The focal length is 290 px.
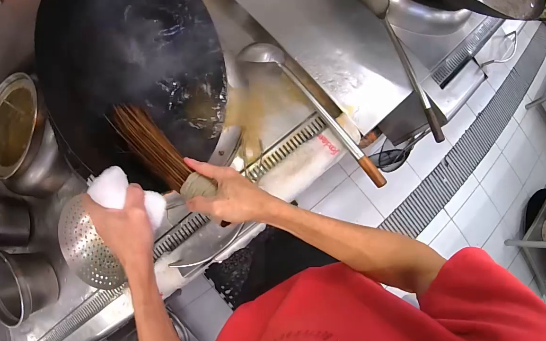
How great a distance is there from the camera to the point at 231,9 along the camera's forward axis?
718 millimetres

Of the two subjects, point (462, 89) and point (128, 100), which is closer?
point (128, 100)

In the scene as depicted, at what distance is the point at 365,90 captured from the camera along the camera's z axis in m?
0.690

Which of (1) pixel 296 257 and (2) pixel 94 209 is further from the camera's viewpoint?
(1) pixel 296 257

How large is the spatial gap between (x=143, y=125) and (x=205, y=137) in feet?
0.551

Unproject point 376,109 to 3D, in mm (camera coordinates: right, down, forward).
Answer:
(257, -151, 682)

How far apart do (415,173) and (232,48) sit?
116.2 centimetres

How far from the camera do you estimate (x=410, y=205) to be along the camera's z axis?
1.411m

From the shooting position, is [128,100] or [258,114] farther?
[258,114]

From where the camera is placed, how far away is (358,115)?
26.77 inches

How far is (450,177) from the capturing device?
143.2 centimetres

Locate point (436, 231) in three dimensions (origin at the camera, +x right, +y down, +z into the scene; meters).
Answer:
(0.898, 0.350, 1.398)

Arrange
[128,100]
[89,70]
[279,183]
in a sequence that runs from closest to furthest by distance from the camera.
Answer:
[89,70], [128,100], [279,183]

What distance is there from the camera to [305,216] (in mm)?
367

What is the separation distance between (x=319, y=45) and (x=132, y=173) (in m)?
0.558

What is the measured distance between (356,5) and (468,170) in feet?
4.066

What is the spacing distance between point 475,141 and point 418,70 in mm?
1143

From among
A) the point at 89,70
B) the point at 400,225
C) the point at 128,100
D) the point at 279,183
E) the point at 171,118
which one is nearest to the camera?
the point at 89,70

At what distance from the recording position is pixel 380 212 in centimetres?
141.5

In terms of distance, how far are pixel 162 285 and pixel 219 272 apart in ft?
2.465

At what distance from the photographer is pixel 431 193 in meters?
1.421

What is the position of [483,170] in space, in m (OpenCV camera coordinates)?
(1.264, 0.017, 1.418)

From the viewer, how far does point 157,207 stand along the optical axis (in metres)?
0.351
